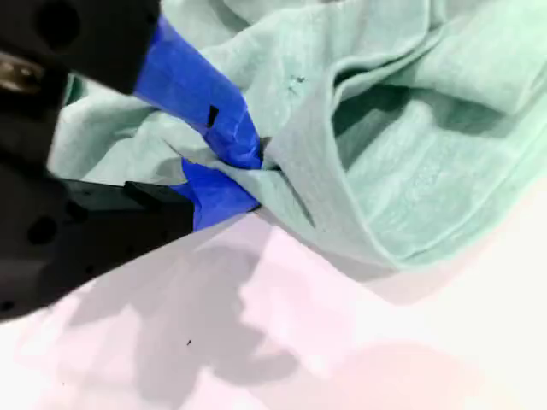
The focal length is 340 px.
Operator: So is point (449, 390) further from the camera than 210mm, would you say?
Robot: no
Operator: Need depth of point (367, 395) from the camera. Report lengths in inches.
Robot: 5.2in.
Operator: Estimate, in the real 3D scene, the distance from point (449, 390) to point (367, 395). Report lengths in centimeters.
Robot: About 3.0cm, straight-line.
